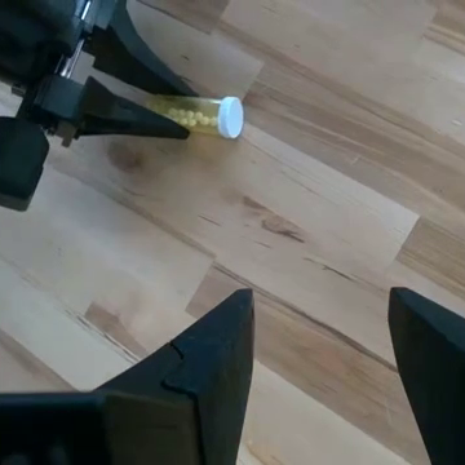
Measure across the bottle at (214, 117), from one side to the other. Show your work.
True size ≈ 5.2 cm
Edge pixels: (165, 116), (243, 118)
Apparent size = √((243 - 165)² + (118 - 116)²) = 78 px
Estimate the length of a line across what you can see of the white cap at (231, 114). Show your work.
True size ≈ 2.7 cm
Edge pixels: (231, 97), (231, 138)
Apparent size = 138 - 97 = 41 px
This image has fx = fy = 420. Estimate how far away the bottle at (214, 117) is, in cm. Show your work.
Distance from the camera = focal length · true size / apparent size = 420 · 5.2 / 78 = 28.0 cm
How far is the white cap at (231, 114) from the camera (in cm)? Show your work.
Distance from the camera = focal length · true size / apparent size = 420 · 2.7 / 41 = 27.7 cm
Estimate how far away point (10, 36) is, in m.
0.208
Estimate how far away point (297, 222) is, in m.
0.275
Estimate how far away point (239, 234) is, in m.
0.281
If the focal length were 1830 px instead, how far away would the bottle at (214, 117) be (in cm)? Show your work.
Distance from the camera = focal length · true size / apparent size = 1830 · 5.2 / 78 = 122.0 cm
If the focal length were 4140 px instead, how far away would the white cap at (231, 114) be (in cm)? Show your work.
Distance from the camera = focal length · true size / apparent size = 4140 · 2.7 / 41 = 272.6 cm
